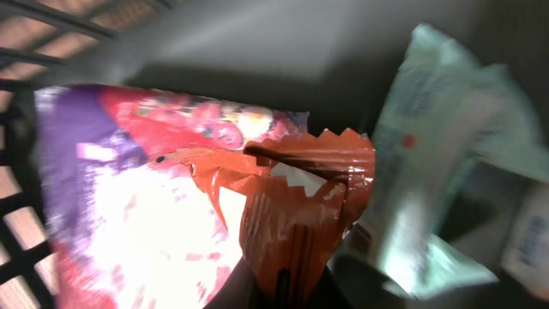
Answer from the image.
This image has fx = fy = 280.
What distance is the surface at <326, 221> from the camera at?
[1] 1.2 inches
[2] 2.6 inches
2
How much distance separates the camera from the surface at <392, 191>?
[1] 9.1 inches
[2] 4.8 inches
2
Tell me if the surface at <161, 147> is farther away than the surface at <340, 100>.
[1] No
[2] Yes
1
